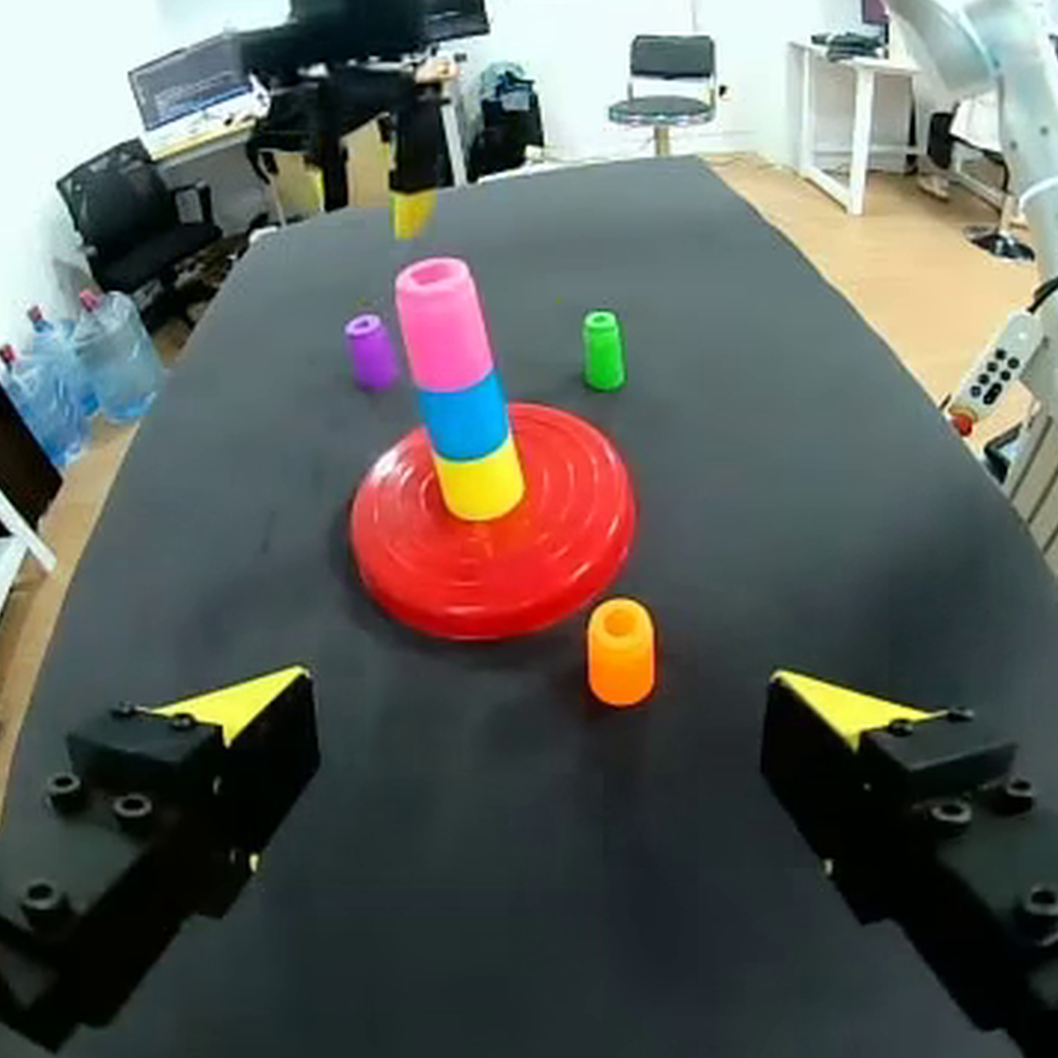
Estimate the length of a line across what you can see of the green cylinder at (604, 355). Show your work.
Real size ≈ 6.0 cm
Edges: (604, 310), (604, 390)
Size in the image = 390 − 310 = 80 px
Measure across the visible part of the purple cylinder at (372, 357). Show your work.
Real size ≈ 6.5 cm
Edges: (361, 315), (382, 390)
Size in the image = √((382 − 361)² + (390 − 315)²) = 78 px
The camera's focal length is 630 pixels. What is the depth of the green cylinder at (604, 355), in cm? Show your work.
Depth = focal length × real size ÷ size in the image = 630 × 6.0 ÷ 80 = 47.2 cm
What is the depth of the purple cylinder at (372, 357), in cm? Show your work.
Depth = focal length × real size ÷ size in the image = 630 × 6.5 ÷ 78 = 52.5 cm
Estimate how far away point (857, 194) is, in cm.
246.3
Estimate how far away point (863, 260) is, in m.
2.140
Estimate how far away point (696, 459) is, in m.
0.404
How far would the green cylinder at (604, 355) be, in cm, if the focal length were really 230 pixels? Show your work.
Depth = focal length × real size ÷ size in the image = 230 × 6.0 ÷ 80 = 17.2 cm
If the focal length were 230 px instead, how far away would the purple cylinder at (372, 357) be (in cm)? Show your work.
Depth = focal length × real size ÷ size in the image = 230 × 6.5 ÷ 78 = 19.2 cm
